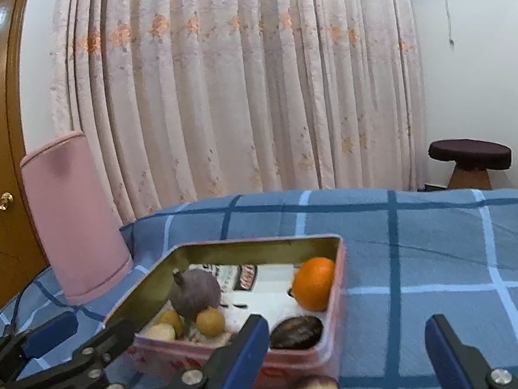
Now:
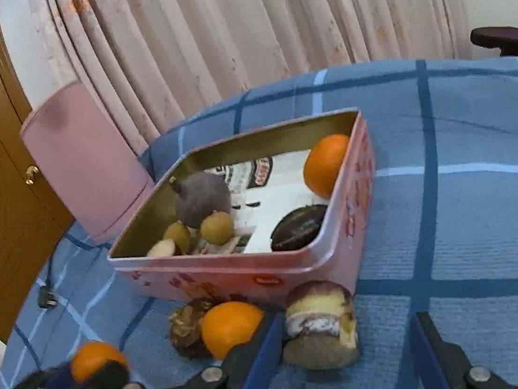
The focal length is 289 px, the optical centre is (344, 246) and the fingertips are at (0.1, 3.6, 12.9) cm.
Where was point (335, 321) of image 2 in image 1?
out of view
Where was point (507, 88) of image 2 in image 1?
[461, 219]
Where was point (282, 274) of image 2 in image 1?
[287, 369]
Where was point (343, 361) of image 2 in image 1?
out of view
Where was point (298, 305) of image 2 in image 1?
out of view
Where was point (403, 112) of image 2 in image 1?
[374, 239]
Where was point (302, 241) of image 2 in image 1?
[300, 344]
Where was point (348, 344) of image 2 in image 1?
out of view
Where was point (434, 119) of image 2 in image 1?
[399, 247]
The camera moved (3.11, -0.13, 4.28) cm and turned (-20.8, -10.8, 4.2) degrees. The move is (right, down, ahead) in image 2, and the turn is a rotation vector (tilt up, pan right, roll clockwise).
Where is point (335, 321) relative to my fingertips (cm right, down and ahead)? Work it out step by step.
In image 1: out of view, so can't triangulate
Depth ≈ 11.6 cm
Right of the camera = (x − centre x) × depth ÷ focal length = (335 − 344) × 11.6 ÷ 289 = -0.4 cm
Down from the camera = (y − centre y) × depth ÷ focal length = (321 − 246) × 11.6 ÷ 289 = 3.0 cm
From the fingertips = (right, down, depth) − fingertips = (-0.4, 3.0, 11.6) − (0.1, 3.6, 12.9) = (-0.5, -0.6, -1.3) cm
Between the fingers? yes
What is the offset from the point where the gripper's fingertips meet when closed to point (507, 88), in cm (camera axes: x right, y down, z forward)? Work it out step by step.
In image 1: (461, 219)
Lens distortion: too large to triangulate
Depth ≈ 19.2 cm
Right of the camera ≈ 14.1 cm
Down from the camera ≈ -13.6 cm
From the fingertips = (right, down, depth) − fingertips = (14.1, -13.6, 19.2) − (0.1, 3.6, 12.9) = (14.0, -17.2, 6.3) cm
Between the fingers? no
